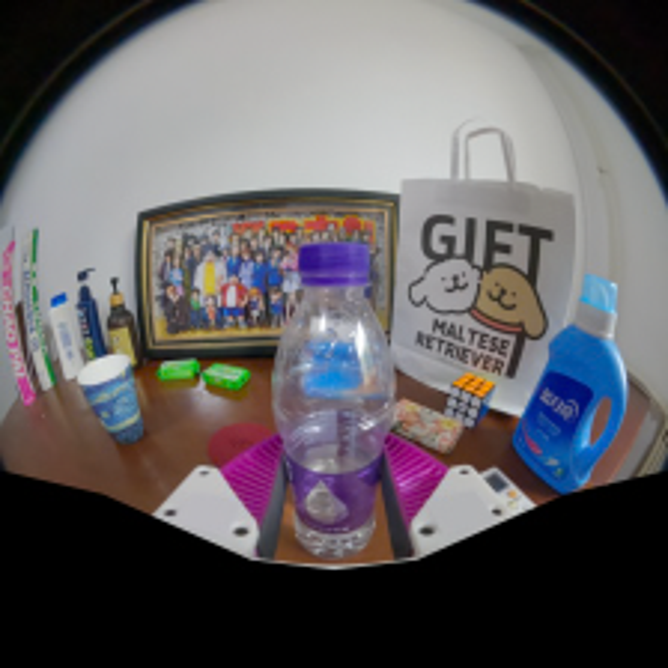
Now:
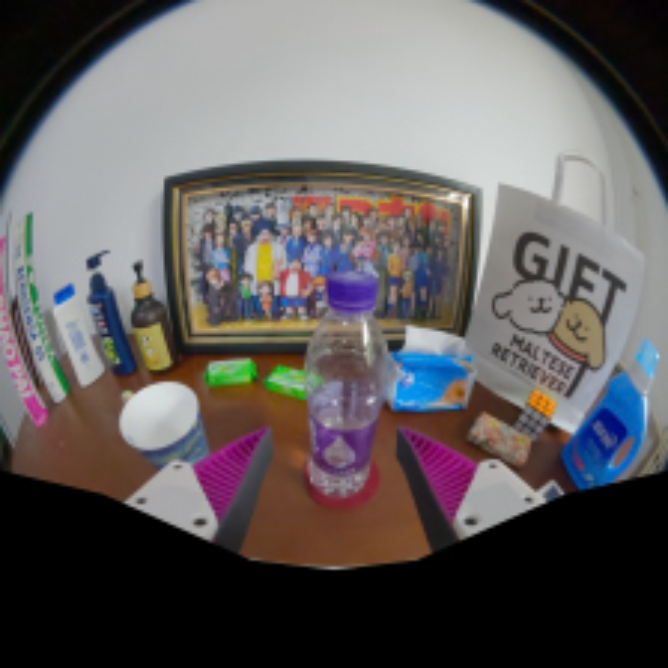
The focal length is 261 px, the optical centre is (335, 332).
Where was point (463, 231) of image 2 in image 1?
[388, 237]
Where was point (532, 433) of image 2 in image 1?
[466, 418]
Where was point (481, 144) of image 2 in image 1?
[410, 156]
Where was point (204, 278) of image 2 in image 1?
[164, 294]
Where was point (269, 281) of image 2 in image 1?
[213, 294]
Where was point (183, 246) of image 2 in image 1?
[150, 268]
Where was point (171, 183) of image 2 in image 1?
[142, 217]
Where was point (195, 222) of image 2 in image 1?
[160, 249]
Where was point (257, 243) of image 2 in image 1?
[204, 262]
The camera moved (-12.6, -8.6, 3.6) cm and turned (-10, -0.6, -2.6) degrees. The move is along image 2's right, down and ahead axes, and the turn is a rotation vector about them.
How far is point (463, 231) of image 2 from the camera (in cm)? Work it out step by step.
Match in image 1: (388, 237)
Lens distortion: too large to triangulate
Depth by eye: about 45.2 cm
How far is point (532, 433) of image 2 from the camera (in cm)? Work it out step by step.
Match in image 1: (466, 418)
Lens distortion: too large to triangulate
Depth by eye: about 29.2 cm
